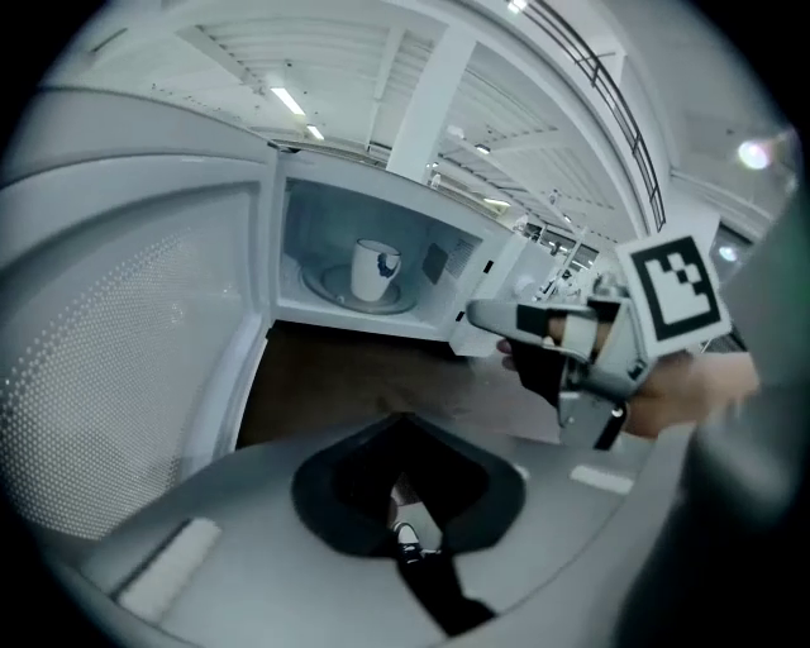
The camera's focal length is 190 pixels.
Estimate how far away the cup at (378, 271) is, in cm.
29.8
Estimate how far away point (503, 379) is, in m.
0.354
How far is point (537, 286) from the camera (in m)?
0.282
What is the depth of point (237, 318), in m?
0.161
